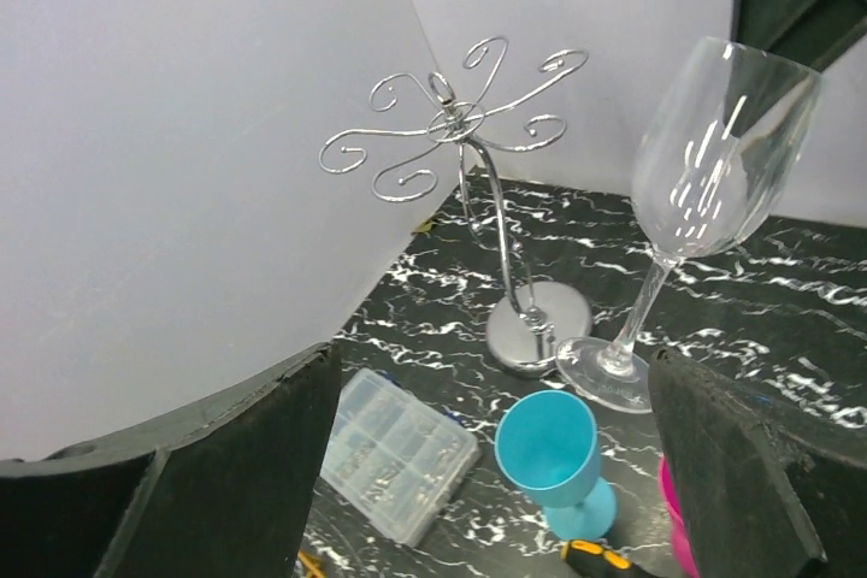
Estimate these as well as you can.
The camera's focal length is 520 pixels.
fingertips to the screwdriver at [594, 554] - 40.5 centimetres
